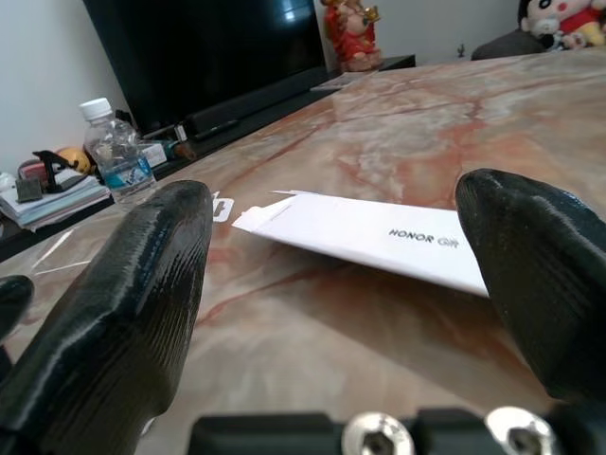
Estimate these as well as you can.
Input: Which one is closer to the lens, pixel [3, 287] or pixel [508, 262], in this image?
Output: pixel [508, 262]
Input: Which of pixel [589, 155] and pixel [473, 140] is the camera farther from?
Output: pixel [473, 140]
Input: Along the camera's optical axis, how much farther is pixel [203, 348] than pixel [271, 395], in cm?
Output: 4.1
Input: What's the depth of pixel [327, 233] in this frame, in cm?
Output: 24.3
Input: How far is pixel [473, 140] to pixel [589, 155], in cm?
Output: 10.9
